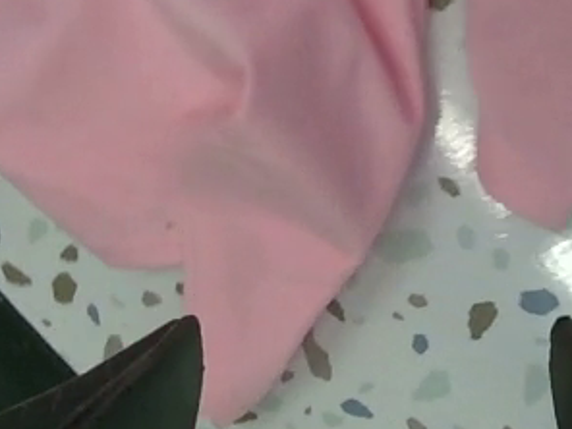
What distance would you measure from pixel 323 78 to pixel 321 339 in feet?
0.432

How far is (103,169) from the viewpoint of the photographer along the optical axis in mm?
375

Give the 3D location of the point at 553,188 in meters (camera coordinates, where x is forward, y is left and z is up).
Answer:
(0.287, -0.104, 0.010)

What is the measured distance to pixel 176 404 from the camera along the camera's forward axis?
131 millimetres

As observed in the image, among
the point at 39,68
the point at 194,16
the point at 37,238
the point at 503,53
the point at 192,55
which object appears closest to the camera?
the point at 503,53

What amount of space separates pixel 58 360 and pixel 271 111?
0.228 m

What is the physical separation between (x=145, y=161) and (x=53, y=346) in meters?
0.128

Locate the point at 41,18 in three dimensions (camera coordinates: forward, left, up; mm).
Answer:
(365, 110, 89)

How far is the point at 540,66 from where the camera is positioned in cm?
27.8

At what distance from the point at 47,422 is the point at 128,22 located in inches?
10.90

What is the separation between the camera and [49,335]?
0.422 metres

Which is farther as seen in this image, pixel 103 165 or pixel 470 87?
pixel 103 165

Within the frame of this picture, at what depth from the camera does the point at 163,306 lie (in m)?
0.385

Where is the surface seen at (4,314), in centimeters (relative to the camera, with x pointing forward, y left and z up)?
(42.8, 15.0, -5.4)

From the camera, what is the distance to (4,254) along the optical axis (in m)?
0.418

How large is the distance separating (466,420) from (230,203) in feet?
0.468

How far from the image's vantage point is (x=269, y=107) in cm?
26.4

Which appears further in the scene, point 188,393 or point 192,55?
point 192,55

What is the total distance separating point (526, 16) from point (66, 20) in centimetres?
20.5

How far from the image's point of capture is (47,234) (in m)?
0.403

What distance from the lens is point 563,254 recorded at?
294 mm

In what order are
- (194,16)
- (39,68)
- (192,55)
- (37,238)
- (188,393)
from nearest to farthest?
(188,393) → (194,16) → (192,55) → (39,68) → (37,238)

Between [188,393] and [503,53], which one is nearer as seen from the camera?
[188,393]
